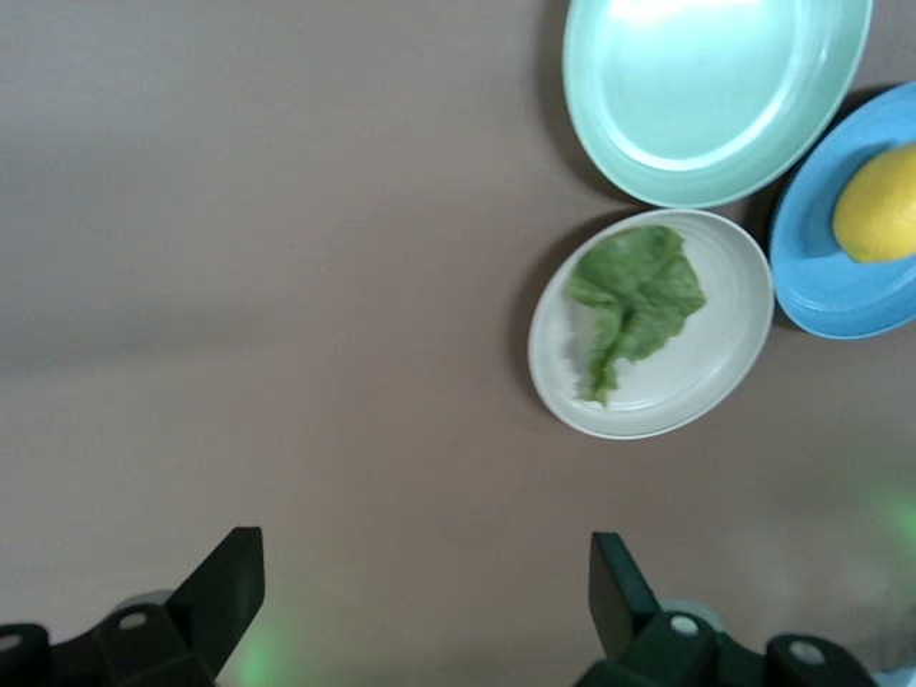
Q: Hand placement for shoving the lettuce away from the gripper: right or left side of it, from the camera's view?
1. left
2. right
A: 1. left
Q: Suppose a grasp at the current spot misses the lettuce. Seen from the camera, which side of the empty grasp is the lettuce on, right or left?
1. right
2. left
A: 1. right
